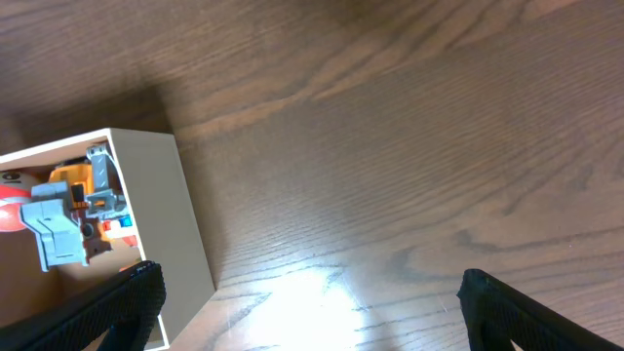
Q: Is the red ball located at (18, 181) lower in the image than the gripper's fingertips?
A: No.
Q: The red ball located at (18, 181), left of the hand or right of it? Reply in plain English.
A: The answer is left.
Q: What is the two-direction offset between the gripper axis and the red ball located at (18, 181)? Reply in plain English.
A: Move the gripper 0.278 m to the left and 0.059 m down.
